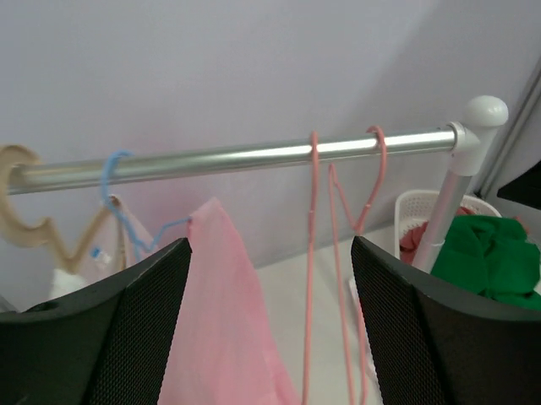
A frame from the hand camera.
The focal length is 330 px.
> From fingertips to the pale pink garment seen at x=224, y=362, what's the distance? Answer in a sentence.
The pale pink garment seen at x=224, y=362 is located 396 millimeters from the end effector's fingertips.
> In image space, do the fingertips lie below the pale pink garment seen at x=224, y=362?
No.
